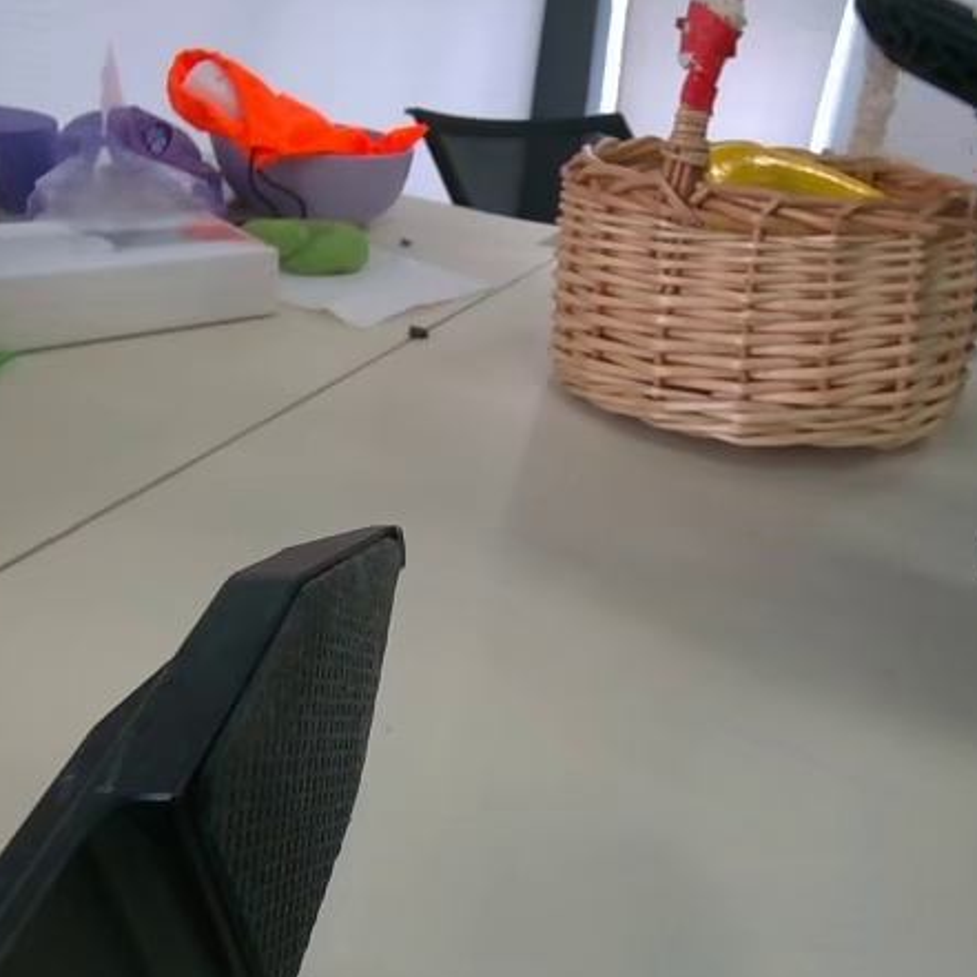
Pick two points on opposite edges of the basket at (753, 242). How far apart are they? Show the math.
Actual size ≈ 19.6 cm
Edge pixels: (613, 142), (960, 389)
Size in the image = √((960 - 613)² + (389 - 142)²) = 426 px
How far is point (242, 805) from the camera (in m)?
0.06
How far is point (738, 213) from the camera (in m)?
0.32
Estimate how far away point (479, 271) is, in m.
0.58
